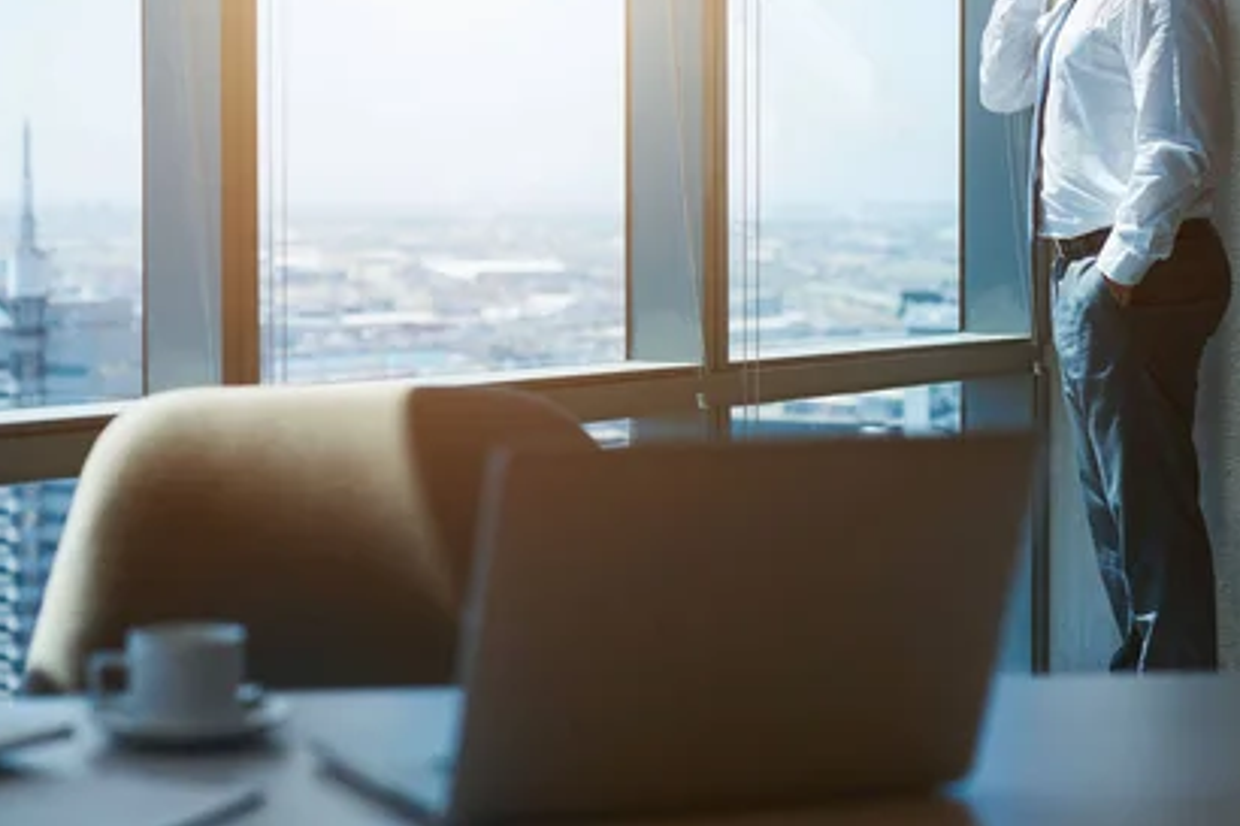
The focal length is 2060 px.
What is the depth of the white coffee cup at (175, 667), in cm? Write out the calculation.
Opposite edges: (86, 672), (245, 672)
True size ≈ 10.7 cm
Size in the image = 245 - 86 = 159 px
Depth = focal length · true size / size in the image = 2060 · 10.7 / 159 = 138.6 cm
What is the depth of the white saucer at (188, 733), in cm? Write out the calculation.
Opposite edges: (95, 724), (285, 718)
True size ≈ 12.5 cm
Size in the image = √((285 - 95)² + (724 - 718)²) = 190 px
Depth = focal length · true size / size in the image = 2060 · 12.5 / 190 = 135.5 cm
